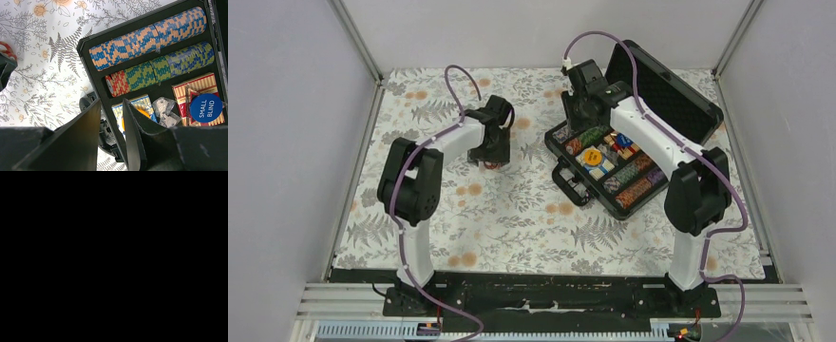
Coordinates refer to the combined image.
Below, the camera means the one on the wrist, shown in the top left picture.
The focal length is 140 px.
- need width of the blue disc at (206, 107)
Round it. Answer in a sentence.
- The real-world width of the blue disc at (206, 107) is close to 5 centimetres.
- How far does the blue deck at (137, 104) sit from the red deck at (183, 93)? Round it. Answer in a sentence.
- The distance of the red deck at (183, 93) from the blue deck at (137, 104) is about 8 centimetres.
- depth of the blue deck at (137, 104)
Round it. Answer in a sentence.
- Looking through the camera, the blue deck at (137, 104) is about 23 centimetres away.
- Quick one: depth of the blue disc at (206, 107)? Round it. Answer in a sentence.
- The photo places the blue disc at (206, 107) at a depth of 22 centimetres.
